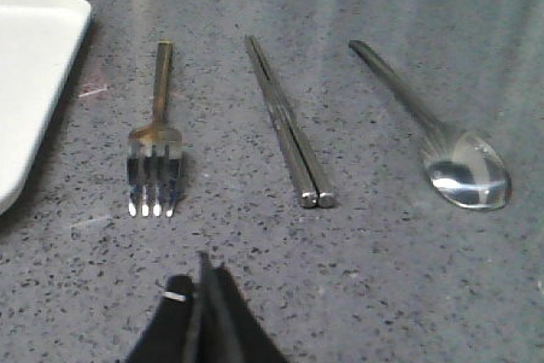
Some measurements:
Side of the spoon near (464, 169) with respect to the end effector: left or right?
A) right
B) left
A) right

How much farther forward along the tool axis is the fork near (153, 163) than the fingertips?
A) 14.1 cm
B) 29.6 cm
A) 14.1 cm

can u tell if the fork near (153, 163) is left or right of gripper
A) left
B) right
A) left

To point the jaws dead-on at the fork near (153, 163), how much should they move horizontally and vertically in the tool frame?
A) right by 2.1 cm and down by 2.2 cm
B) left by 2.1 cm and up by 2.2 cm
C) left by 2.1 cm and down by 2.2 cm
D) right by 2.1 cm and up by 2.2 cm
C) left by 2.1 cm and down by 2.2 cm

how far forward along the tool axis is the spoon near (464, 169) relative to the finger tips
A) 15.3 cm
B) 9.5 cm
A) 15.3 cm

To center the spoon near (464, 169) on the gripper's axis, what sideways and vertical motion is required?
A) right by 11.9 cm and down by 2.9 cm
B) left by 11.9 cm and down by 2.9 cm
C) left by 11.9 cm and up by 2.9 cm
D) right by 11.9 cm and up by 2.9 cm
A) right by 11.9 cm and down by 2.9 cm

